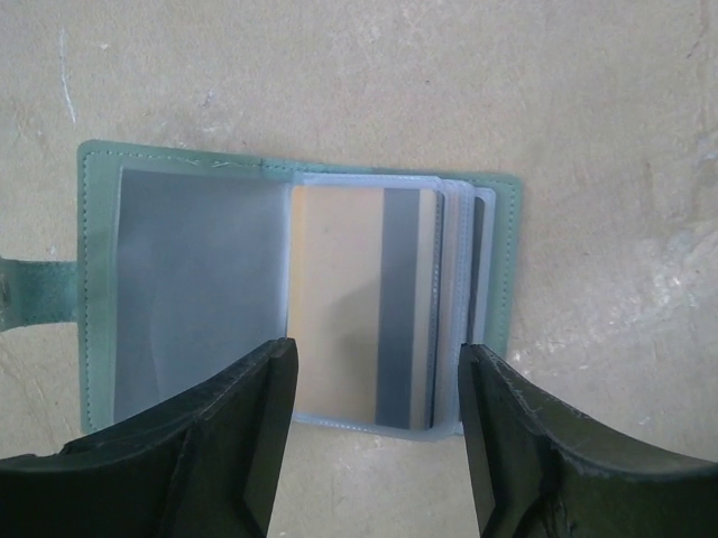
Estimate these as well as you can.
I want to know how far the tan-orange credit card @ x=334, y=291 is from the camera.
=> About 7.0 inches
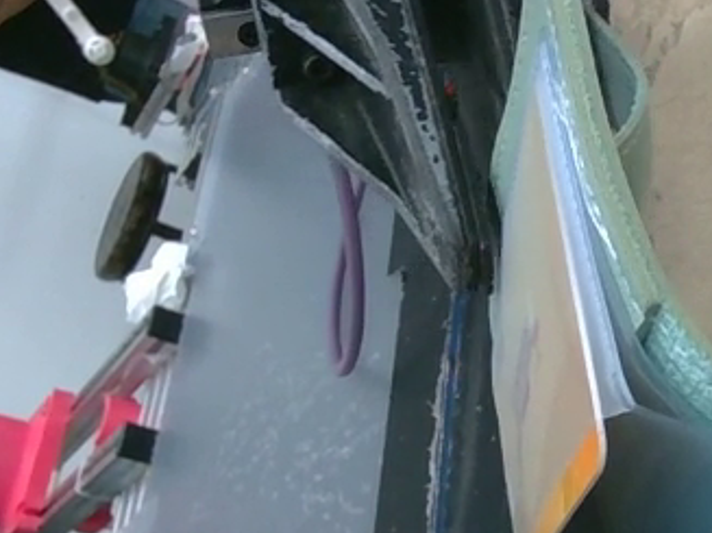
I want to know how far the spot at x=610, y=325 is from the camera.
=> About 4.1 inches
